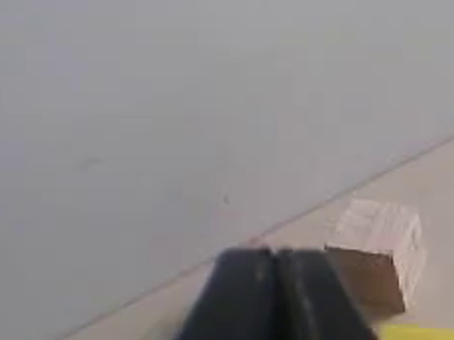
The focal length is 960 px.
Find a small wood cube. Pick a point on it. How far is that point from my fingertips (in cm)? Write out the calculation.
Where the fingertips would meet: at (286, 322), depth ~ 12.0 cm
Small wood cube: at (376, 246), depth ~ 64.0 cm
Ahead = object depth - fingertip depth = 64.0 - 12.0 = 52.0 cm
Right of the fingertips ~ 6.7 cm
Down from the fingertips ~ 8.9 cm
Distance = sqrt(ahead**2 + right**2 + down**2) = sqrt(52.0**2 + 6.7**2 + 8.9**2) = 53.2 cm
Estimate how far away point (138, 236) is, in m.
0.701
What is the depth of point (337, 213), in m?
0.758
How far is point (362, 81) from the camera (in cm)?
73.7
